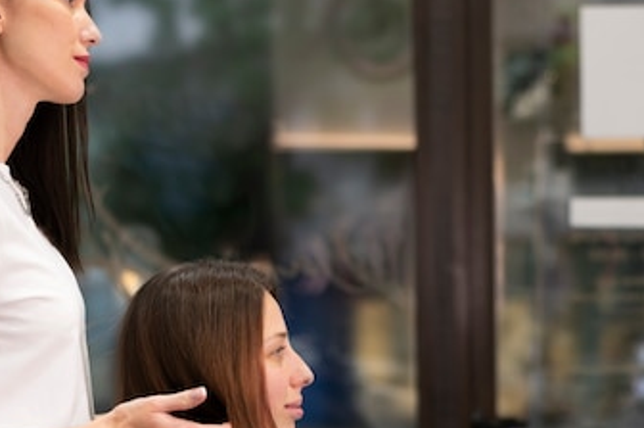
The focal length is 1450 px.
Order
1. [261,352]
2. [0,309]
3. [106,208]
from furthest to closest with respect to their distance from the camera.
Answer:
[106,208]
[261,352]
[0,309]

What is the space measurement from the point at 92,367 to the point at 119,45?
82 centimetres

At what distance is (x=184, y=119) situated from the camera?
371 centimetres

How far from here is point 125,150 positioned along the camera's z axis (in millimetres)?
3697

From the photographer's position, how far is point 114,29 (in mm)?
3707

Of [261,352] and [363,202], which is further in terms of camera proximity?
[363,202]

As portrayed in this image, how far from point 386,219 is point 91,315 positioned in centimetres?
78

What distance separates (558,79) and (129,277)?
121 cm

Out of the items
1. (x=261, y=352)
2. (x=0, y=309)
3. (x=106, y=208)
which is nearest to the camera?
(x=0, y=309)

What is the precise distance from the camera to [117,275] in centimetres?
366

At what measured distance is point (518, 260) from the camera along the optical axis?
147 inches

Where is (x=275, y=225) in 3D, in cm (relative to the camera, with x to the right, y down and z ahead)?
(-12, 3, 369)

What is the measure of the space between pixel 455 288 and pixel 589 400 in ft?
1.52

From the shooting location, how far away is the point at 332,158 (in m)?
3.71

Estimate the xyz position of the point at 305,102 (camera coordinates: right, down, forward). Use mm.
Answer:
(-41, -283, 3724)

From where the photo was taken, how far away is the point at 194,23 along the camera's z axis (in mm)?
3715

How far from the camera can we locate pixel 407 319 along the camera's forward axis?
12.1 ft

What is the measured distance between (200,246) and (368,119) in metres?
0.54

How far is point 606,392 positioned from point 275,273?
0.91 m

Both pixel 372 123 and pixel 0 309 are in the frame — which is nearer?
pixel 0 309

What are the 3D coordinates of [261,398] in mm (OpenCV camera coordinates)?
(-71, 216, 1700)

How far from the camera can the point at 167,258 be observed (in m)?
3.67

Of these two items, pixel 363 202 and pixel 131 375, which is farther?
pixel 363 202
